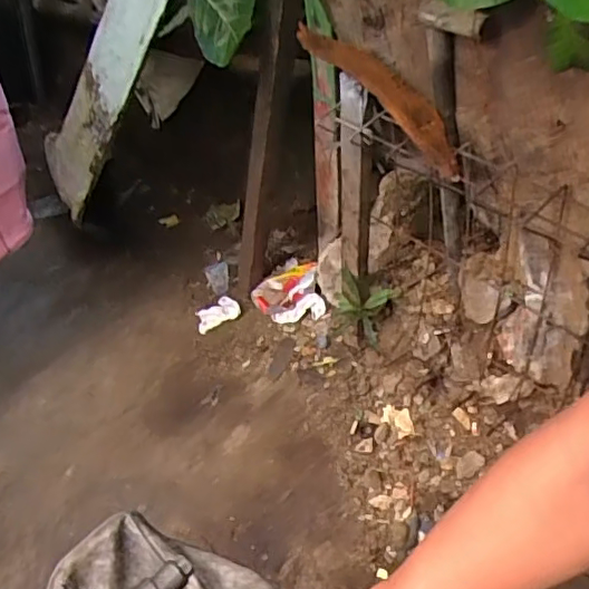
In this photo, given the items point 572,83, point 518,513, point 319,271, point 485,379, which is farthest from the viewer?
point 319,271

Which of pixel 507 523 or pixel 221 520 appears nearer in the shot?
pixel 507 523

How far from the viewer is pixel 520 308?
1.154 metres

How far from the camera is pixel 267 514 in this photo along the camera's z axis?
130.0 centimetres

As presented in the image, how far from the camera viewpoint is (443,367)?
4.458ft

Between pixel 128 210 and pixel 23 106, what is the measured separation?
617mm

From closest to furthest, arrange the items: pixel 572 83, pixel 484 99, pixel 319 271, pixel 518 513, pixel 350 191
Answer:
1. pixel 518 513
2. pixel 572 83
3. pixel 484 99
4. pixel 350 191
5. pixel 319 271

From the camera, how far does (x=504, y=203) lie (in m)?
1.003

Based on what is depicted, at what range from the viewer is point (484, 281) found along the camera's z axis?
3.922 ft

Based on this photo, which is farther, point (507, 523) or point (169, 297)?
point (169, 297)

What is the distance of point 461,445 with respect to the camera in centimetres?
132.6

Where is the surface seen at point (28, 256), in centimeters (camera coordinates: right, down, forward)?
(-73.3, -10.6, 172.5)

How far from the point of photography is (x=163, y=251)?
6.094 feet

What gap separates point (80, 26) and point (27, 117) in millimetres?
409

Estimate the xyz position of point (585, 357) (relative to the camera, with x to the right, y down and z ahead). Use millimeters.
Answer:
(513, 111, 1105)

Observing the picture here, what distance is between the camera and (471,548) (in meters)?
0.404

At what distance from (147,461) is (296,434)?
33.1 centimetres

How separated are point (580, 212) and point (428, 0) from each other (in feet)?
1.217

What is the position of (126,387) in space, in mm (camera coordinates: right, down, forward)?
(-415, 230, 1548)

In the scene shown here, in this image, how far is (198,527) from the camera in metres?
1.278

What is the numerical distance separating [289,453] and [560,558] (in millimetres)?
1028

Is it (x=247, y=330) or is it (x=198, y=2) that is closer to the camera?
(x=198, y=2)

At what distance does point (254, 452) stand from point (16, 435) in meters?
0.537
